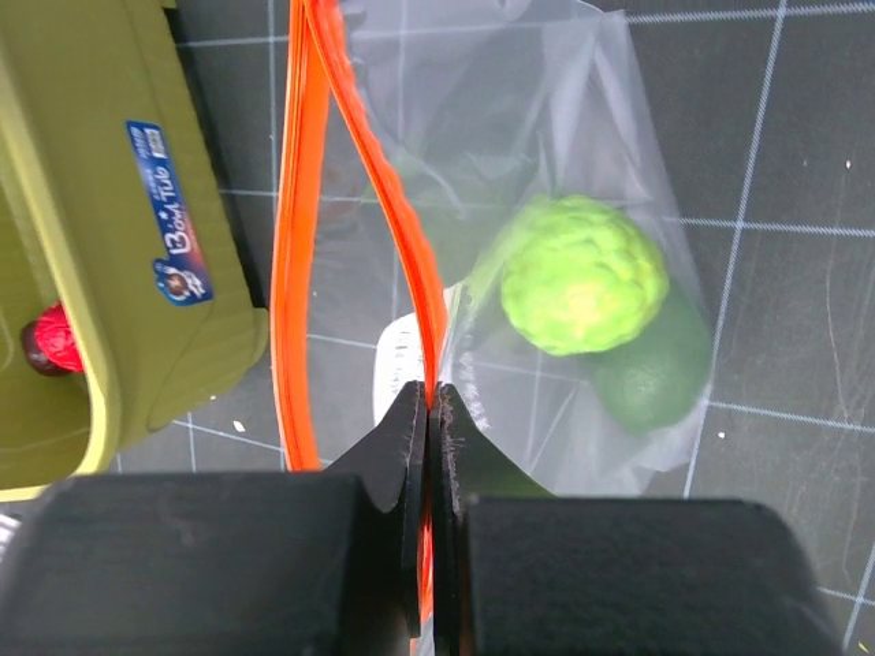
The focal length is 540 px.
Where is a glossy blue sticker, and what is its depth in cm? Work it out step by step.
Location: (171, 212)
Edges: (143, 122), (189, 305)
Size in the image = √((189 - 143)² + (305 - 122)²) = 189 px
Real size ≈ 11.9 cm
Distance from the camera = focal length × real size / size in the image = 540 × 11.9 / 189 = 34.0 cm
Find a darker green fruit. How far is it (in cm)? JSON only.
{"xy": [656, 376], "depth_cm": 33.2}
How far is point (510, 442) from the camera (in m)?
0.374
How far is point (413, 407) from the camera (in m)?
0.119
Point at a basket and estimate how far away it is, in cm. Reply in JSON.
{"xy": [123, 342], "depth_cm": 29.3}
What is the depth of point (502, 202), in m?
0.343
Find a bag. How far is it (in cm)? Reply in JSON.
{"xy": [520, 110], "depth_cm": 32.6}
